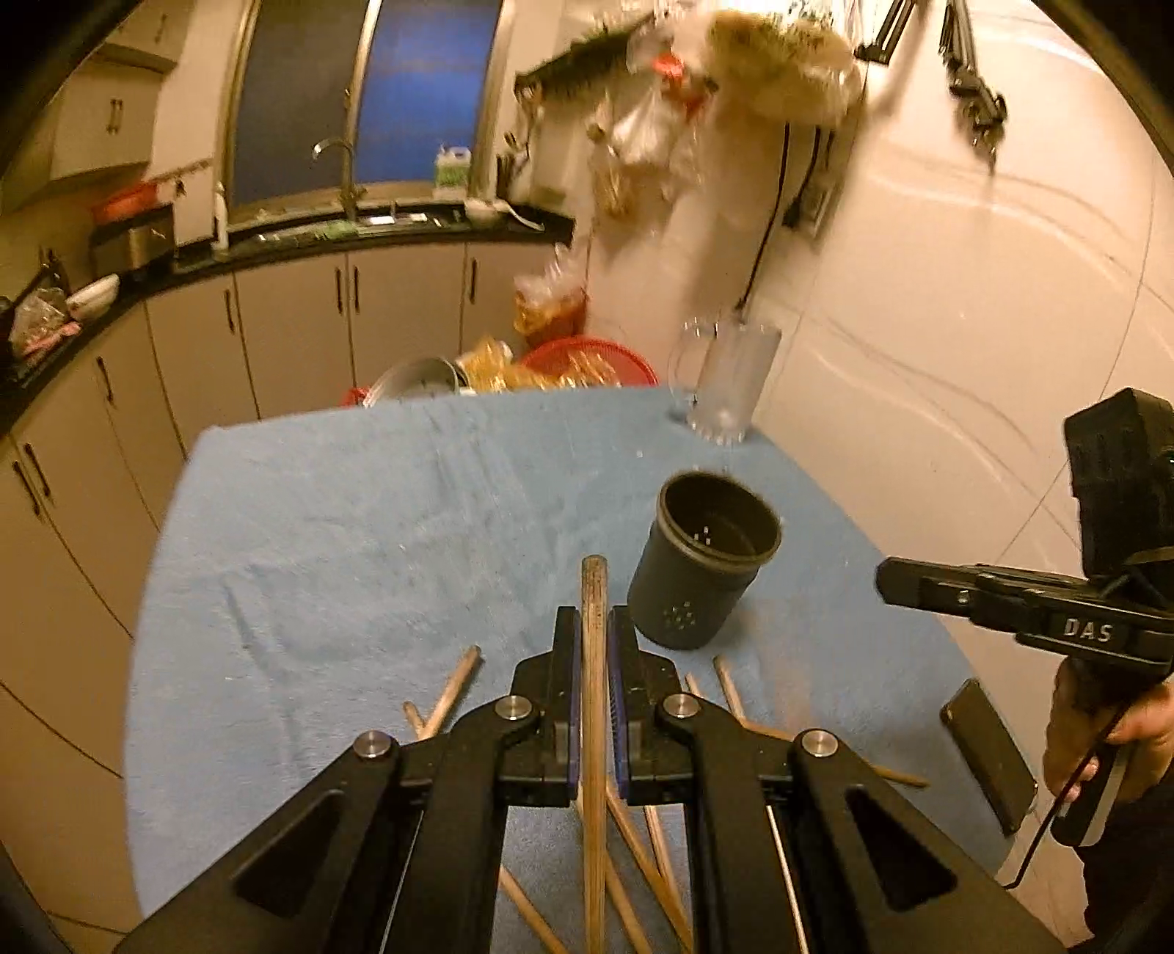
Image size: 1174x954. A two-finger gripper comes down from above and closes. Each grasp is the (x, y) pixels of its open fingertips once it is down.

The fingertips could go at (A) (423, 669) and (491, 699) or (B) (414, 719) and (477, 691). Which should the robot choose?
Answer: A

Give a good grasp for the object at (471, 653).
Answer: [[431, 679], [477, 700]]

